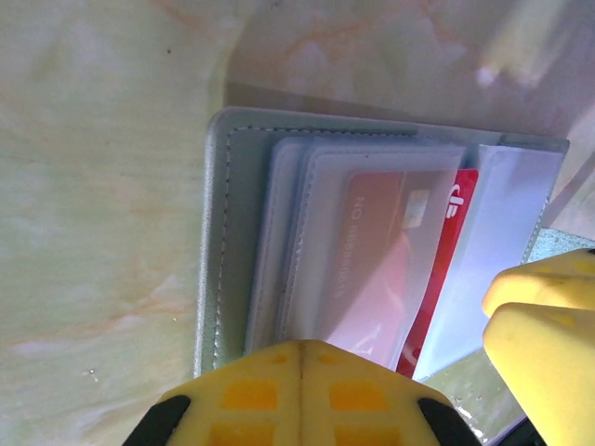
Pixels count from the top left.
[INFO] pixel (50,169) camera distance: 0.057 m
[INFO] pixel (564,143) camera depth: 0.161 m
[INFO] pixel (300,274) depth (from camera): 0.084 m
[INFO] Distance (pixel (50,169), pixel (168,395)): 0.043 m
[INFO] pixel (474,72) depth (from camera): 0.107 m
